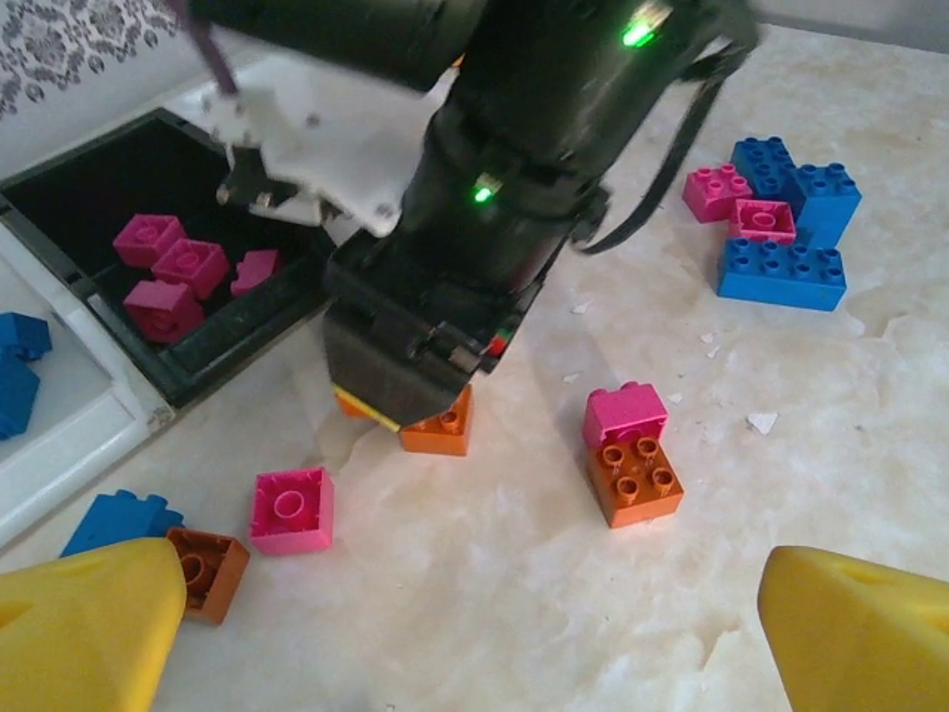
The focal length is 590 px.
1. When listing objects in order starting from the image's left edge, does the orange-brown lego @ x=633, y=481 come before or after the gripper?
after
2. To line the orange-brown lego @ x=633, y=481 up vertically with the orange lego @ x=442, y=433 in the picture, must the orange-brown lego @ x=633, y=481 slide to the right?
no
